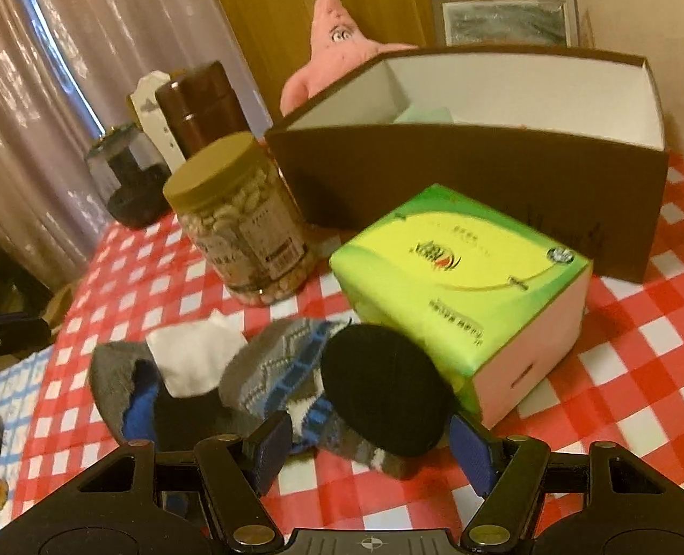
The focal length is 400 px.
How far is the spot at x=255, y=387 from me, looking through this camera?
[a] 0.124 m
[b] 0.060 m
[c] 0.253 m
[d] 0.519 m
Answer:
[c]
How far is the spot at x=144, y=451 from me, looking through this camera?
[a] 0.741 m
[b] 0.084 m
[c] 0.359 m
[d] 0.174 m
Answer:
[b]
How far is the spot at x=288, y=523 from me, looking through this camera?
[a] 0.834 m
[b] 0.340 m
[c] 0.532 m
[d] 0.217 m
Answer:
[d]
